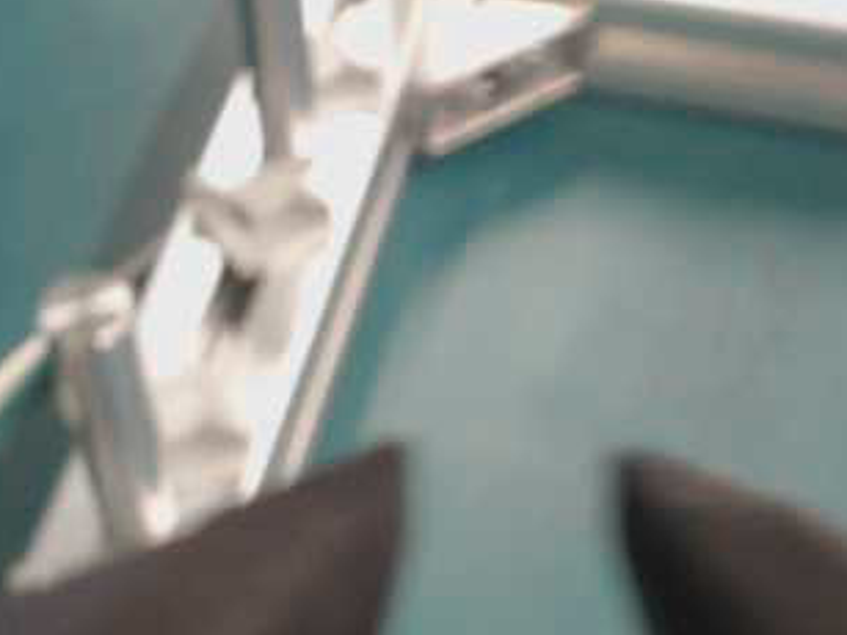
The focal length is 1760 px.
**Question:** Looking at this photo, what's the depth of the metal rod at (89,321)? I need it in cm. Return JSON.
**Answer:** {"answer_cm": 23.1}

